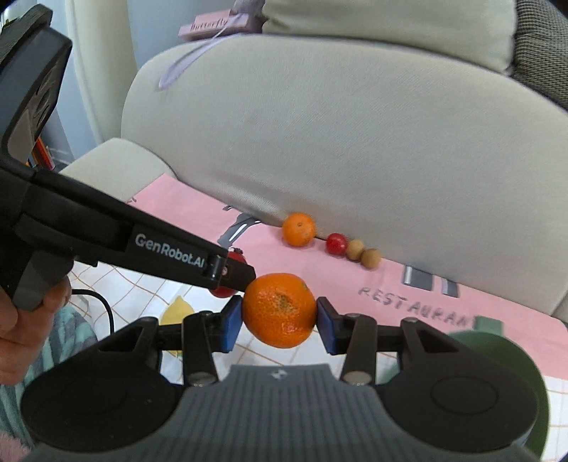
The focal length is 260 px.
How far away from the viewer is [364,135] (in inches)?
11.46

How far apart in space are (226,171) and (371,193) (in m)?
0.22

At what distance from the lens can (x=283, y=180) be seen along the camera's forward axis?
362 millimetres

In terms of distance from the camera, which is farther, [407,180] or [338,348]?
[407,180]

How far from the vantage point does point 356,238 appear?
34.5 centimetres

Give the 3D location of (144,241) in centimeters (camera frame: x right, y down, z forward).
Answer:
(-3.8, 0.1, 6.4)

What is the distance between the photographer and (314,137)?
320 millimetres

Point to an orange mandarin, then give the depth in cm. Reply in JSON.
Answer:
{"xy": [279, 310], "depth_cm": 12.2}

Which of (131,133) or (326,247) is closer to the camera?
(326,247)

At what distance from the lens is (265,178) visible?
374mm

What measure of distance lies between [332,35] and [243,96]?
0.16 meters

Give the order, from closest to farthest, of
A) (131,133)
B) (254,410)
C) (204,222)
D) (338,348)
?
(254,410), (338,348), (204,222), (131,133)

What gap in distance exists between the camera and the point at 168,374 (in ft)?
0.75

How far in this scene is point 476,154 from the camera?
0.774 feet

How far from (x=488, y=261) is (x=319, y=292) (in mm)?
227

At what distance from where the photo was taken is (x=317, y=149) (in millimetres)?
323

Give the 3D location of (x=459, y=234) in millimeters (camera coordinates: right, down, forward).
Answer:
(214, -5, 277)

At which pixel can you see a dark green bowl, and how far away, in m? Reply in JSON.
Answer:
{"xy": [497, 350], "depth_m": 0.151}

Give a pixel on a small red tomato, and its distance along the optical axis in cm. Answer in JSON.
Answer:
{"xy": [336, 243], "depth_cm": 33.9}

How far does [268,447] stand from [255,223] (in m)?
0.36
